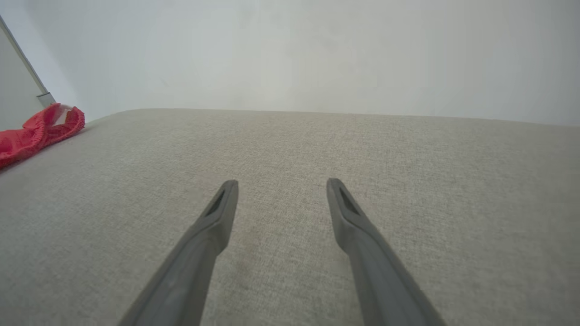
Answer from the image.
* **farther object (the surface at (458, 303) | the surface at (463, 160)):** The surface at (463, 160)
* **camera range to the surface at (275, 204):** 13 cm
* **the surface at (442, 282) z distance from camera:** 9 cm
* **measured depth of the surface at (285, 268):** 10 cm
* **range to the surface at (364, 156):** 17 cm
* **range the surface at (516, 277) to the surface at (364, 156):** 11 cm
